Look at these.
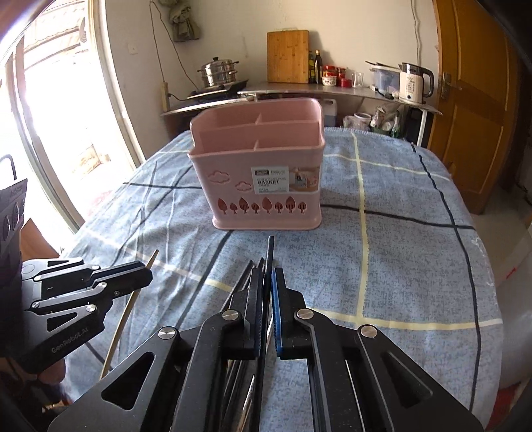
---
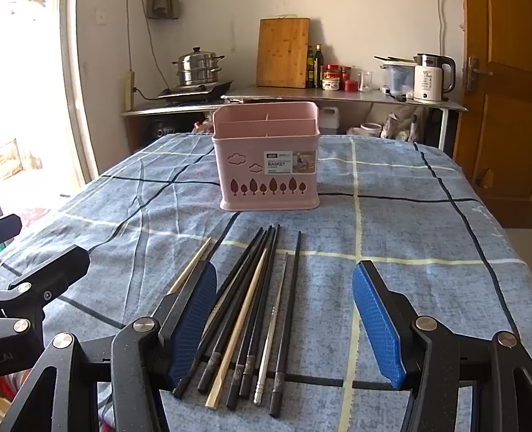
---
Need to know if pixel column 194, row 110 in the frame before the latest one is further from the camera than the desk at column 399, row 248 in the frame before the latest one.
yes

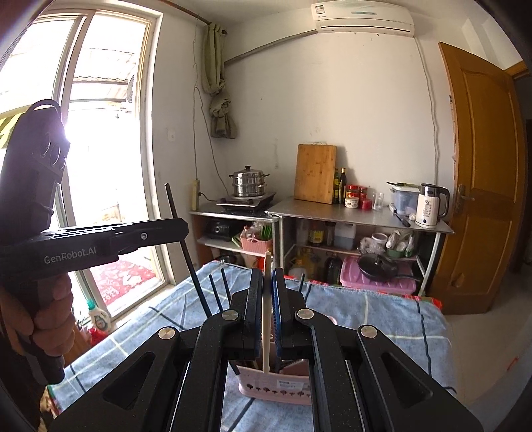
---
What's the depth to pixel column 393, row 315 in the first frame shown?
Pixel column 393, row 315 in the first frame shown is at a depth of 15.6 cm.

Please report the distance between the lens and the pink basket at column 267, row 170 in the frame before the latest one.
Judging by eye, the pink basket at column 267, row 170 in the frame before the latest one is 39.9 cm from the camera.

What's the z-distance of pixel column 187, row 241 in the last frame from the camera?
From the lens, pixel column 187, row 241 in the last frame is about 154.6 cm away.

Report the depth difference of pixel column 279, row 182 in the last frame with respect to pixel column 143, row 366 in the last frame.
The front-to-back separation from pixel column 143, row 366 in the last frame back to pixel column 279, row 182 in the last frame is 163.8 cm.

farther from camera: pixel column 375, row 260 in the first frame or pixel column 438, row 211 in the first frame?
Comparing pixel column 438, row 211 in the first frame and pixel column 375, row 260 in the first frame, the more distant object is pixel column 438, row 211 in the first frame.

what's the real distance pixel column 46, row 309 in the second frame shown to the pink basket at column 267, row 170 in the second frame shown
The vector from pixel column 46, row 309 in the second frame shown to the pink basket at column 267, row 170 in the second frame shown has a length of 34.1 cm.

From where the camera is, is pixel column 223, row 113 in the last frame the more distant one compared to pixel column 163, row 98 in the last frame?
yes

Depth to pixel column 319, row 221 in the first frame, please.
The distance between the camera and pixel column 319, row 221 in the first frame comes out to 25.8 cm.

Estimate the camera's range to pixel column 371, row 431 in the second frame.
From the lens, pixel column 371, row 431 in the second frame is about 15.1 cm away.

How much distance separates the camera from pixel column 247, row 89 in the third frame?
Pixel column 247, row 89 in the third frame sits 152.9 cm from the camera.

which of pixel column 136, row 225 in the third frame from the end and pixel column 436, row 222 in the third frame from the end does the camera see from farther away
In terms of distance to the camera, between pixel column 136, row 225 in the third frame from the end and pixel column 436, row 222 in the third frame from the end the larger belongs to pixel column 136, row 225 in the third frame from the end.

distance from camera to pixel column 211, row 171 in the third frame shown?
Looking through the camera, pixel column 211, row 171 in the third frame shown is about 167.4 cm away.

